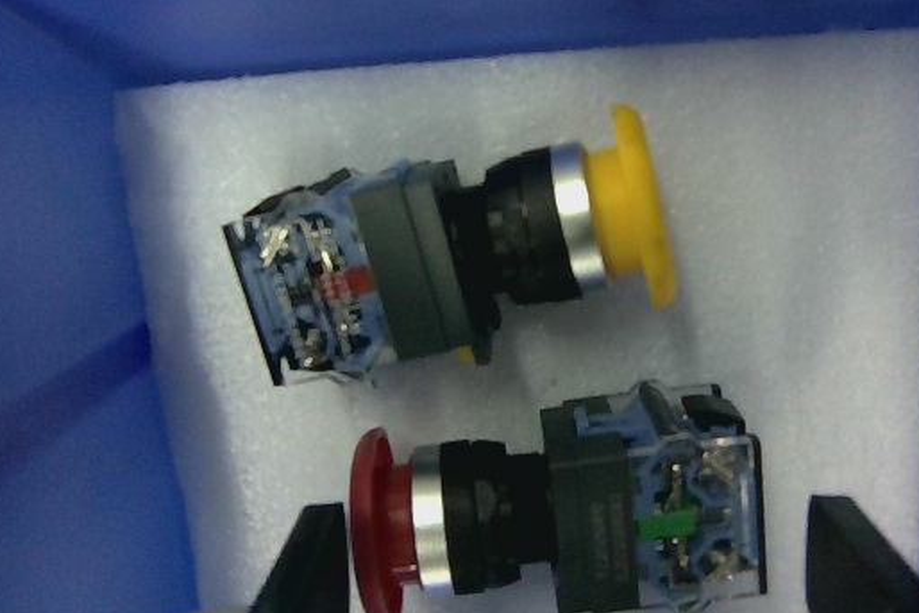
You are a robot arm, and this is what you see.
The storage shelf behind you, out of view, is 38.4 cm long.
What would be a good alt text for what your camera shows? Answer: A yellow and a red mushroom-head push-button switch lie on white foam beside blue walls.
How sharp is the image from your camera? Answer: Slightly soft and grainy
To get my fingers lined up with the red button at (556, 531), which way and how far do I move sideways? [cm] Positive means right. Answer: -0.3
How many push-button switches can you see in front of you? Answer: There are two push-button switches.
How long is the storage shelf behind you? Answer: The storage shelf behind me is 38.4 cm long.
What left/right and up/down correction puts the yellow button at (451, 263) dead ahead of the jaws? [cm] Count right and up as positive. Answer: (-2.2, +5.3)
